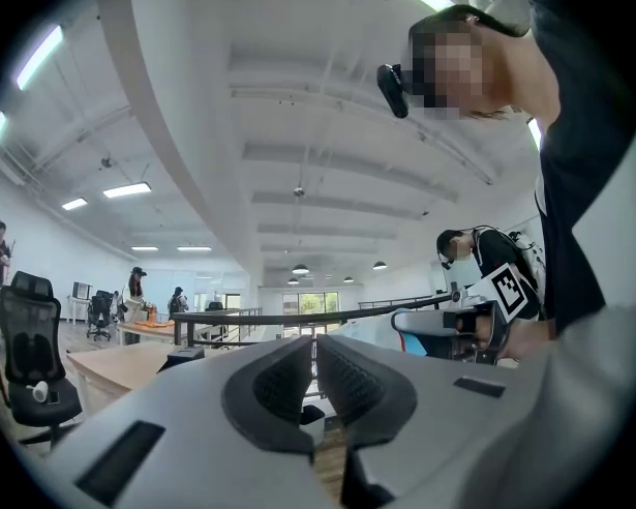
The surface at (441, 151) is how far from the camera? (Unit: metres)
~2.10 meters.
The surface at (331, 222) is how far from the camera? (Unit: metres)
~5.16 meters.
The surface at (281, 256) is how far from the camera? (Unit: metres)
~6.29 meters.
